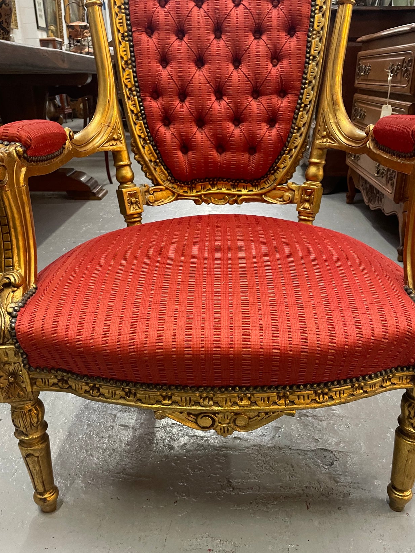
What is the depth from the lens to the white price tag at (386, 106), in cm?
139.9
